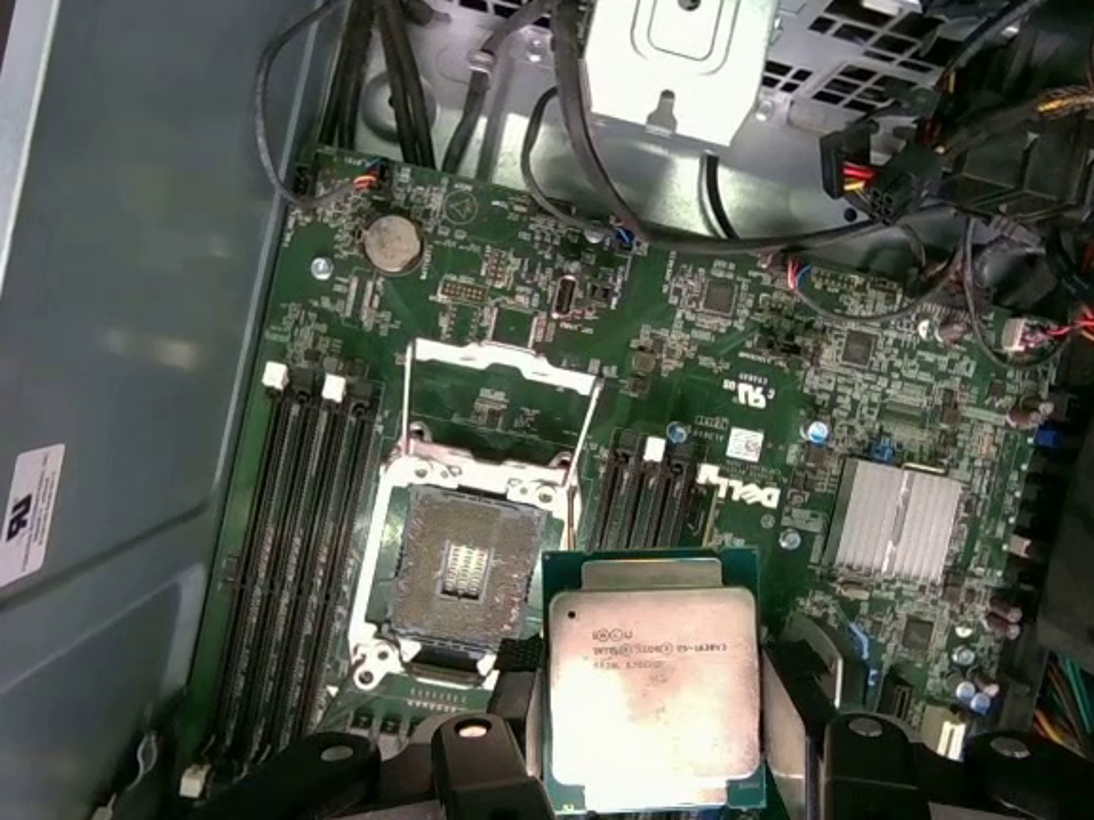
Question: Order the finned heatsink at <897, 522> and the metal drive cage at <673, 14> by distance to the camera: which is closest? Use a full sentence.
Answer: Of the finned heatsink at <897, 522> and the metal drive cage at <673, 14>, nearest the camera position is the metal drive cage.

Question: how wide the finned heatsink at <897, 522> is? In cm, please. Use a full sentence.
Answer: The width of the finned heatsink at <897, 522> is 4.7 cm.

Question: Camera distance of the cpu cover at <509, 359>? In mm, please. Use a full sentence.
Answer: Along the camera's viewing axis, the cpu cover at <509, 359> is 281 mm out.

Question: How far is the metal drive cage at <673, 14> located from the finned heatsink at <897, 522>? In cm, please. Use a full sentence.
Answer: The straight-line distance between the metal drive cage at <673, 14> and the finned heatsink at <897, 522> is 20.1 cm.

